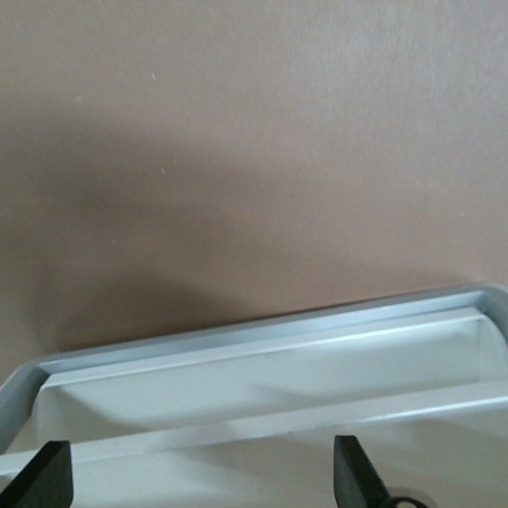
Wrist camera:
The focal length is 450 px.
In this image, the white drawer at (323, 420) sits on the gripper's right.
The fingertips would draw level with the white drawer at (323, 420) after a forward move of seven millimetres.
Relative to where the jaws point in the wrist view, the white drawer at (323, 420) is eight millimetres up.
